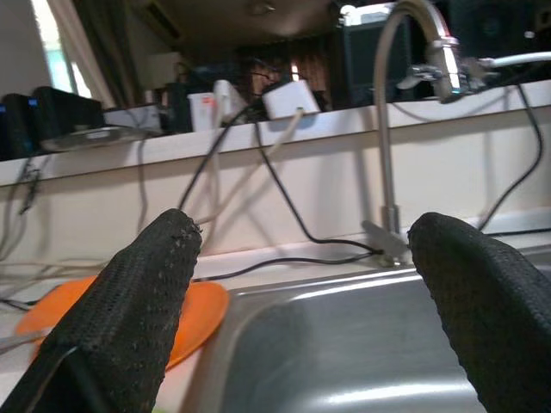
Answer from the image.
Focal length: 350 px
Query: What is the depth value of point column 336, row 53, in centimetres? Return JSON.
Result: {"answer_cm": 62}
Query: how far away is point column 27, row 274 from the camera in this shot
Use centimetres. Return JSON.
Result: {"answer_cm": 57}
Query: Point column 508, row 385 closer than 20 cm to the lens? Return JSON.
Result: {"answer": true}
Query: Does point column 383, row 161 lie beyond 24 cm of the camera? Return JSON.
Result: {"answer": true}
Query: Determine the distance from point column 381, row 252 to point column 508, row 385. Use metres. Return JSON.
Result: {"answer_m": 0.49}
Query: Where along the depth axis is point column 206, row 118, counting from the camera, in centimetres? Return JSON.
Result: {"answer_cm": 57}
